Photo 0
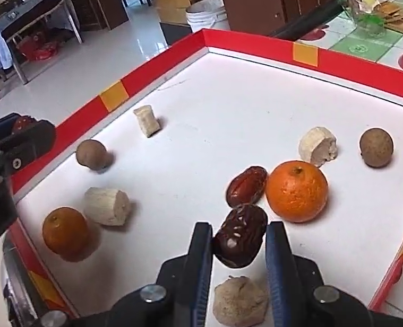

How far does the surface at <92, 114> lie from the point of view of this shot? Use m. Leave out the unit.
0.278

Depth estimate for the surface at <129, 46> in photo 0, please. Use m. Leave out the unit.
2.739

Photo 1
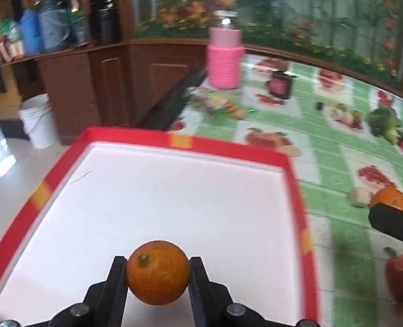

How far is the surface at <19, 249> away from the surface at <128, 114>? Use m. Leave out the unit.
1.519

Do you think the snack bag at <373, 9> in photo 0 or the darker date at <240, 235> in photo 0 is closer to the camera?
darker date

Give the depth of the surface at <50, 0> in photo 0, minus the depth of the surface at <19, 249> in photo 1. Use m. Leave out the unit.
2.794

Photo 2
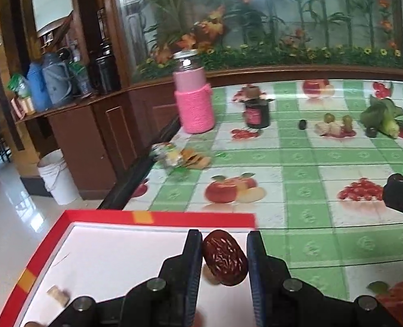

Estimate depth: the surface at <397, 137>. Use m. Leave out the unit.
0.406

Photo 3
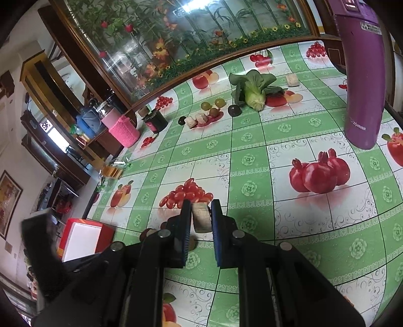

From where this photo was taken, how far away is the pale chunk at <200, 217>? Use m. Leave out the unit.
0.108

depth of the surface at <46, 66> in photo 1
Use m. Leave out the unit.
1.271

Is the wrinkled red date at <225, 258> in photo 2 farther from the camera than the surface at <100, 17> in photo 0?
no

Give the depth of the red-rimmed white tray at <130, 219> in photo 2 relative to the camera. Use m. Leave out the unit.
0.298

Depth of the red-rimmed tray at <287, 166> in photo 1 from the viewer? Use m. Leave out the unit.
0.289

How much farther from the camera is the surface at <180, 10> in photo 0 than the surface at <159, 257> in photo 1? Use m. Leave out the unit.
1.976

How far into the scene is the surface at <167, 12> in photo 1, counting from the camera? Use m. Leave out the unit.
1.243

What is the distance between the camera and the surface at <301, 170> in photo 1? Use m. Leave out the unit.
0.327

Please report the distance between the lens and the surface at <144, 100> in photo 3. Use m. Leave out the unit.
1.236

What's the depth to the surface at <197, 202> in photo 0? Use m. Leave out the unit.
0.201

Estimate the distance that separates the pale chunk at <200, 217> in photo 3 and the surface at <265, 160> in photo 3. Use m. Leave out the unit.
0.141

